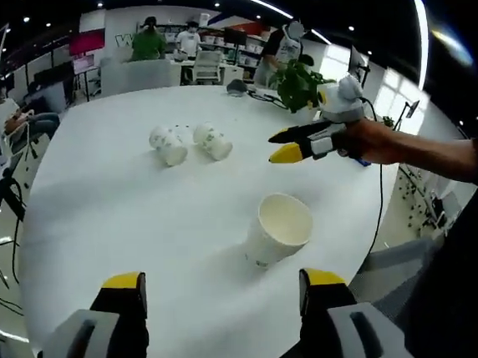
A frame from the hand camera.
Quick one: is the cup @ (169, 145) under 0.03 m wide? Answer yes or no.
no

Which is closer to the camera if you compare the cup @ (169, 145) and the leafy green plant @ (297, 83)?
the cup

